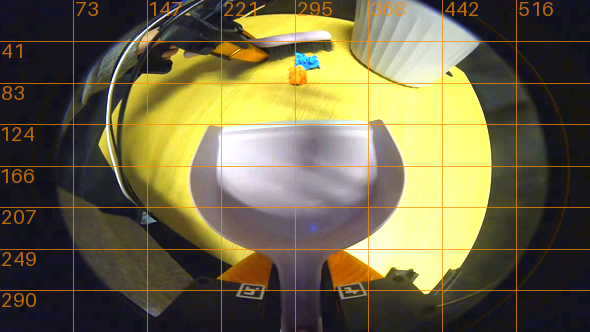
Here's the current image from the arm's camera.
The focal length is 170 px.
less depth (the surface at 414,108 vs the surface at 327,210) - The surface at 327,210.
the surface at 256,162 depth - 0.179 m.
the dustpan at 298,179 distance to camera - 0.172 m.
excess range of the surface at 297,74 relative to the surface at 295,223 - 0.053 m.
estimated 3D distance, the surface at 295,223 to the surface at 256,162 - 0.086 m.
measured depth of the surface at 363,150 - 0.174 m.
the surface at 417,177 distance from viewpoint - 0.176 m.
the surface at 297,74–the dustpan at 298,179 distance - 0.173 m.
